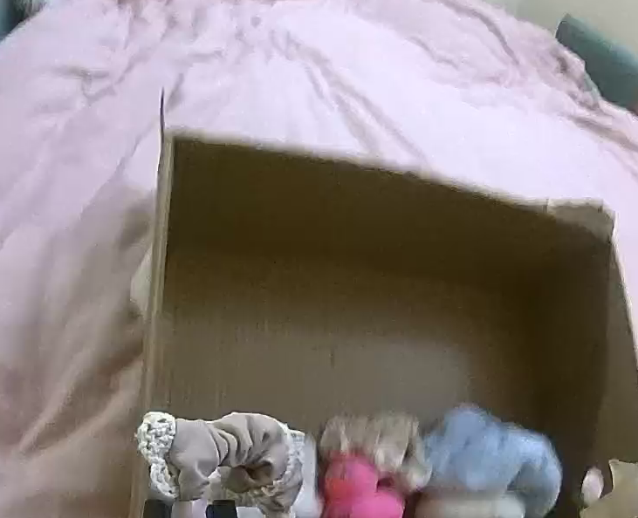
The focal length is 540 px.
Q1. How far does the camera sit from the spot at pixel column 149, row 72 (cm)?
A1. The spot at pixel column 149, row 72 sits about 61.6 centimeters away.

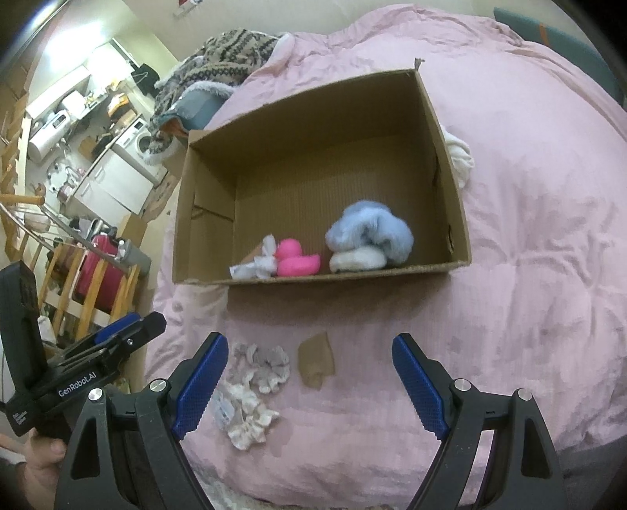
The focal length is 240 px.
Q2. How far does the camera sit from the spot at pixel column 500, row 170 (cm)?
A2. The spot at pixel column 500, row 170 sits about 22.3 centimeters away.

